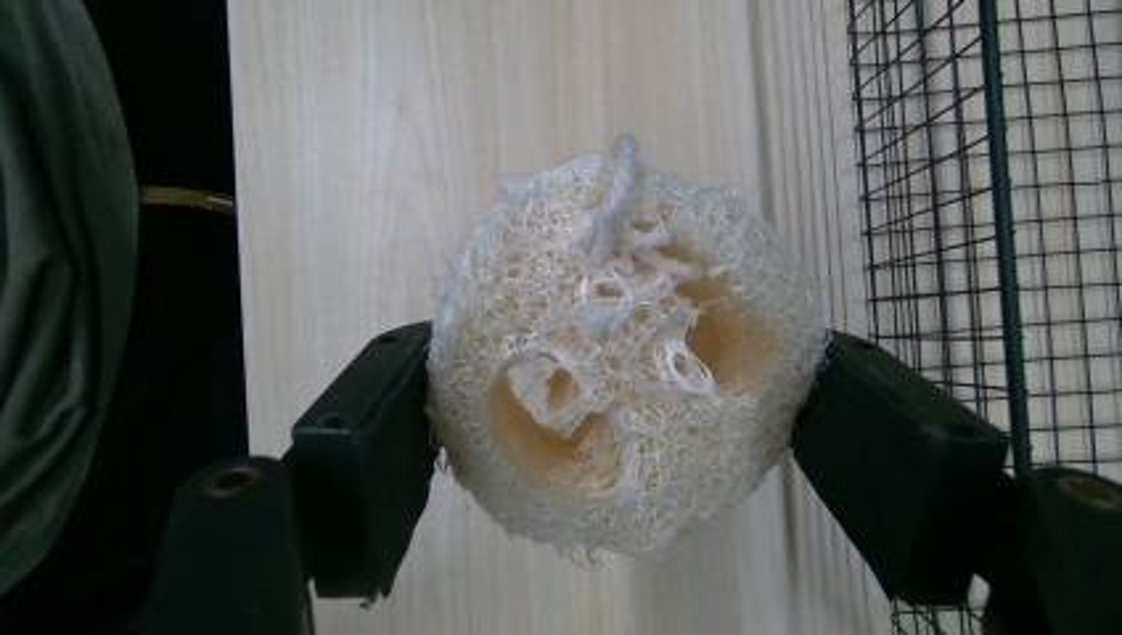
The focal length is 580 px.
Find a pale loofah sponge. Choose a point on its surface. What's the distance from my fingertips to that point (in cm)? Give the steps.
Where the fingertips would meet: at (605, 361), depth ≈ 11.2 cm
Pale loofah sponge: at (628, 337), depth ≈ 7.3 cm
Forward = object depth - fingertip depth = 7.3 - 11.2 = -3.9 cm
Right of the fingertips ≈ 0.0 cm
Down from the fingertips ≈ -0.6 cm
Straight-line distance = √(forward² + right² + down²) = √((-3.9)² + 0.0² + (-0.6)²) = 3.9 cm
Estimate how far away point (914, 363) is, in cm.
21.7
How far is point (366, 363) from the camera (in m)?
0.083
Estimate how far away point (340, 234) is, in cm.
22.6
